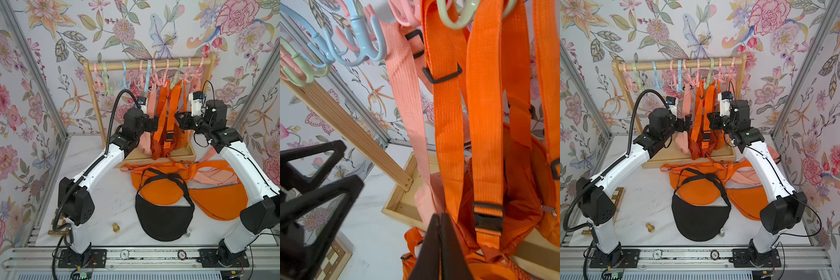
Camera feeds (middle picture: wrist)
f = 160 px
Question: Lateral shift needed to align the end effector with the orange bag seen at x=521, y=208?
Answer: 17.6 centimeters to the right

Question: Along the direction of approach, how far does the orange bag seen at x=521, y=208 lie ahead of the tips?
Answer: 17.6 centimeters

